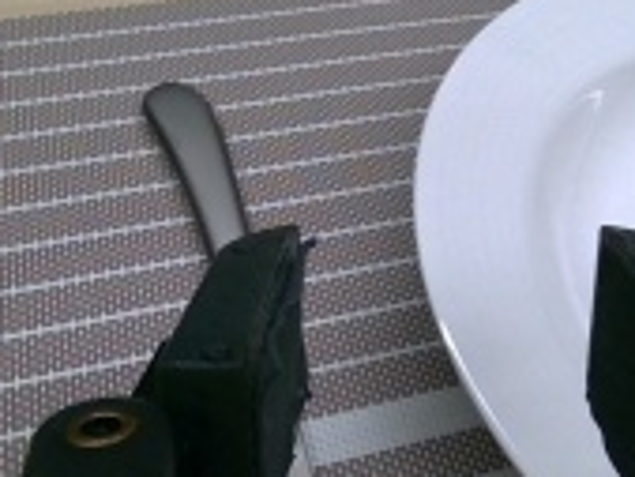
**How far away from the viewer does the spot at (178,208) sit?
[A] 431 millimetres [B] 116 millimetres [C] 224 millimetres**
C

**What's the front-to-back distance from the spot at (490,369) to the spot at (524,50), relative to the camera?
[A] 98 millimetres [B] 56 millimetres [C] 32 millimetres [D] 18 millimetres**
B

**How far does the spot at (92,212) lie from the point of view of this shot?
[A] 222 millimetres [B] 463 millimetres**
A

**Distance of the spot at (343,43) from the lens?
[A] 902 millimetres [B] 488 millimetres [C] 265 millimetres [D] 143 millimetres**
C

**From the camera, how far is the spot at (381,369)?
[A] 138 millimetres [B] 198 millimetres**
B

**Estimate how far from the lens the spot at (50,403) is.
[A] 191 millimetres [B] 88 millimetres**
A

